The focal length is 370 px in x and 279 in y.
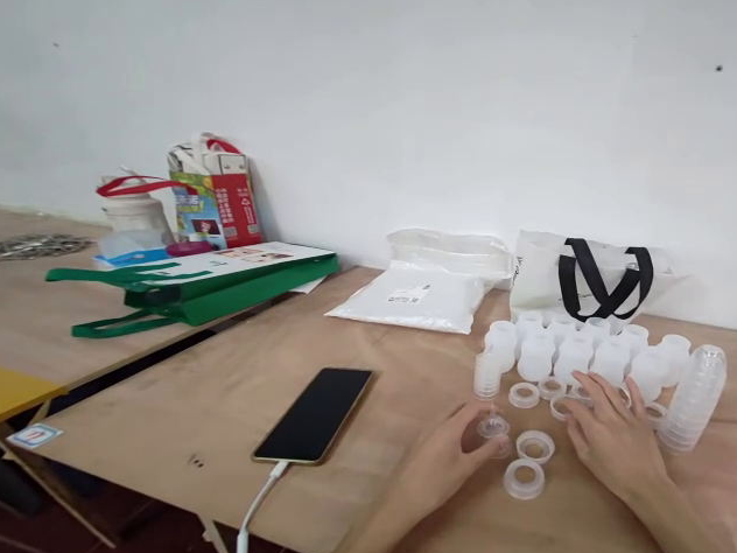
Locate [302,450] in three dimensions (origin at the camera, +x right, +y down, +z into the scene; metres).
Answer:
(-0.074, 0.304, 0.584)

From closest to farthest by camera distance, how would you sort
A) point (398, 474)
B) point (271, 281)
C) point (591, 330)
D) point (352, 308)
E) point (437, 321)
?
point (398, 474) → point (591, 330) → point (437, 321) → point (352, 308) → point (271, 281)

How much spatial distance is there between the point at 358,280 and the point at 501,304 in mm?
327

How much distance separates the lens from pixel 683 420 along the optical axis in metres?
0.355

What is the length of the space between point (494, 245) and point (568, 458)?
19.72 inches

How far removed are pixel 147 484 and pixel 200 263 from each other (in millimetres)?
495

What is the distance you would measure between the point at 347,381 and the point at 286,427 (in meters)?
0.146

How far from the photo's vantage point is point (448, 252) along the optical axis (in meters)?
0.831

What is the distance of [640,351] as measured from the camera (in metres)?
0.435

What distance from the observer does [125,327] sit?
84.2 centimetres

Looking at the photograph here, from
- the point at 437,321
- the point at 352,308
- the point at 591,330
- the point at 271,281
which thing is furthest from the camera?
the point at 271,281

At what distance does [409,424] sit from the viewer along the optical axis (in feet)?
1.673

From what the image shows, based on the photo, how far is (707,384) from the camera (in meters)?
0.323

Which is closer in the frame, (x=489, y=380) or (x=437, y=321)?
(x=489, y=380)

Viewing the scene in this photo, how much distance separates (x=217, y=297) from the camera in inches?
32.36

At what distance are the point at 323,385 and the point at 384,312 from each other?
209 millimetres

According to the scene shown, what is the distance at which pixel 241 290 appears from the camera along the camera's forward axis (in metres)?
0.852

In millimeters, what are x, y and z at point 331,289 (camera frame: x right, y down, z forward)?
(-68, 36, 891)

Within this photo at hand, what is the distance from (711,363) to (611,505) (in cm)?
22.2

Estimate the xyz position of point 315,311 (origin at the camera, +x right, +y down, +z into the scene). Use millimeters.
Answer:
(-90, 89, 809)

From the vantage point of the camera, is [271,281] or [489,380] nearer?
[489,380]

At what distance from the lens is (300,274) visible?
0.930 m

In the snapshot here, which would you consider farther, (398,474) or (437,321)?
(437,321)
